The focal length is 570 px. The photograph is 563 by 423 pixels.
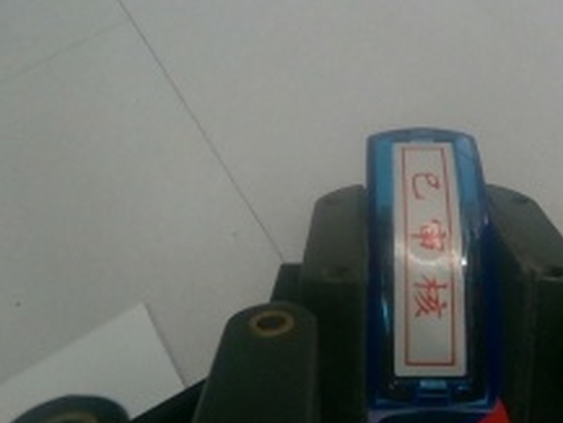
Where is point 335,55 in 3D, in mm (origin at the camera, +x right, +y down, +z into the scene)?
(18, -52, 186)

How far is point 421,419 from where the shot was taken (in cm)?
8.6

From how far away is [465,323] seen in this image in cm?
8.4

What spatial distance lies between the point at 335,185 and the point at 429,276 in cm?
8.3

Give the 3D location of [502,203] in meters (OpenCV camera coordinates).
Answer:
(0.038, -0.001, 0.092)

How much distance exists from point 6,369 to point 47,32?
115mm

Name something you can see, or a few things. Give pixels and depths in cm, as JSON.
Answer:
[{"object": "stamp", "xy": [431, 281], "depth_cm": 8.5}]

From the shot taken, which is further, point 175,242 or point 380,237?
point 175,242

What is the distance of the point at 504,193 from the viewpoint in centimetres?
10.0

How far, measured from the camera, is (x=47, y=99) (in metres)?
0.197

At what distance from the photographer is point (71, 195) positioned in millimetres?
180

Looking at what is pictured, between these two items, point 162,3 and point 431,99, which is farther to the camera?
point 162,3

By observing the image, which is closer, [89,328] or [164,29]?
[89,328]

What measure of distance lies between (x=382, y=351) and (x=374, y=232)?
0.019 meters

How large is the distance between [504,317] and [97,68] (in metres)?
0.165

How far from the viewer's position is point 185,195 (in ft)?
0.569

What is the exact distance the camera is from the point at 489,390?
0.271 feet

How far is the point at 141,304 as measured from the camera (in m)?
0.162
